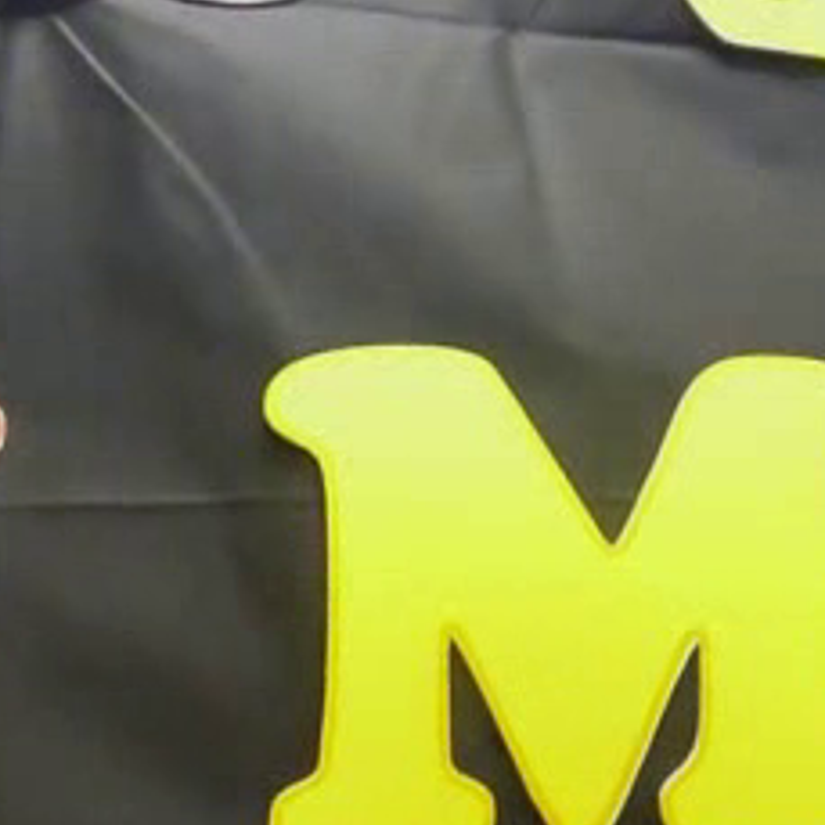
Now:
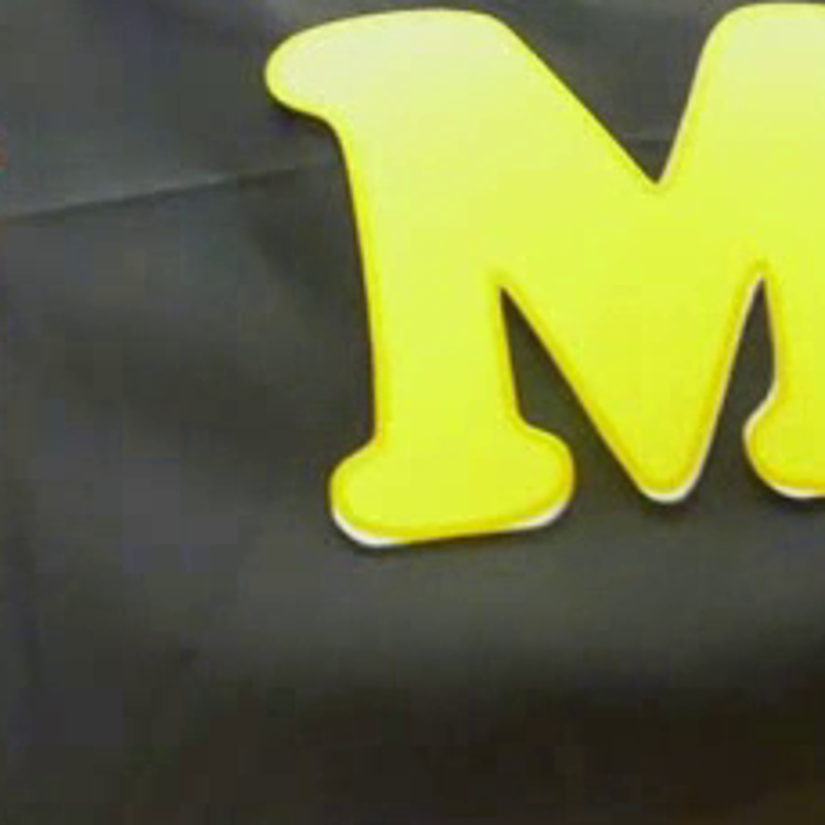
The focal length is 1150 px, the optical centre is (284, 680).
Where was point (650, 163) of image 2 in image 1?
[609, 524]
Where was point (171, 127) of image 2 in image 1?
[170, 437]
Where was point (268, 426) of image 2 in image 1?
[221, 744]
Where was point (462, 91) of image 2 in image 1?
[444, 437]
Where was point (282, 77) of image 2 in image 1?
[279, 404]
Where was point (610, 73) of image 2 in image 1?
[586, 419]
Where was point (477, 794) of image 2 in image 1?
out of view
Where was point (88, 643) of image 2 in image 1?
out of view
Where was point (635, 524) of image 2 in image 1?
out of view
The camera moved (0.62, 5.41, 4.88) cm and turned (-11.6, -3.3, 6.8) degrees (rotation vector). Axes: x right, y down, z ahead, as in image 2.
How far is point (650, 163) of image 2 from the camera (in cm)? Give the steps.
In image 1: (609, 524)
Lens distortion: too large to triangulate
Depth ≈ 49.5 cm
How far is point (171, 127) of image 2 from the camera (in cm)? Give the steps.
In image 1: (170, 437)
Lens distortion: too large to triangulate
Depth ≈ 51.5 cm
